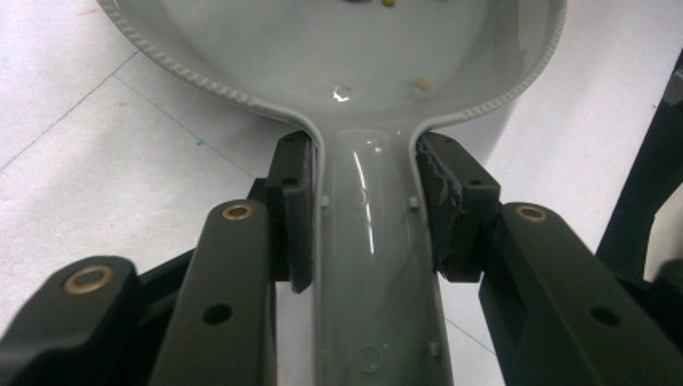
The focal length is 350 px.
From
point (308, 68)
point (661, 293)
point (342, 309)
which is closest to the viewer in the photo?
point (661, 293)

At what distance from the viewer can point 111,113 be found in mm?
125

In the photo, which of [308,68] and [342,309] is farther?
[308,68]

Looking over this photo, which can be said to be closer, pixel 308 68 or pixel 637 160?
pixel 308 68

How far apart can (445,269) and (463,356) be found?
55 mm

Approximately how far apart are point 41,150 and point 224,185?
0.062m

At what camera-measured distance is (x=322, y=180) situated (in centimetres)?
9.8

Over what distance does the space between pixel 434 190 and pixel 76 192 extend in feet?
0.379

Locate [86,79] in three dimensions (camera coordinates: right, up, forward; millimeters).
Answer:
(-93, 42, 127)

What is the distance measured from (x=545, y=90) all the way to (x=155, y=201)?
0.565 feet

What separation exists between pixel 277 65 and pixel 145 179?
6.3 centimetres

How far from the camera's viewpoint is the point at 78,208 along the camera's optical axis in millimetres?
114

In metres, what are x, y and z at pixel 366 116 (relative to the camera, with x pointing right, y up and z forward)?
(0.009, 0.027, 0.124)

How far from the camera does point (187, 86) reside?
0.437 feet

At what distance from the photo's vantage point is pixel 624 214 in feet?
0.589

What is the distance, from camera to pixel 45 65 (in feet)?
0.413

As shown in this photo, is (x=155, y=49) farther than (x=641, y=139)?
No

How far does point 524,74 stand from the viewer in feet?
0.373

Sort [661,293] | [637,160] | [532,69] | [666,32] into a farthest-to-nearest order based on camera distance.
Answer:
[666,32] > [637,160] > [532,69] > [661,293]

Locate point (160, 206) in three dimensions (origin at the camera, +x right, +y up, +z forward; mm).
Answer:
(-62, -5, 119)

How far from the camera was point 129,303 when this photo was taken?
0.193 ft

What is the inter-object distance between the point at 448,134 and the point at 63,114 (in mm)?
144

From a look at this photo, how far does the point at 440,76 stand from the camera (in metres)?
0.142
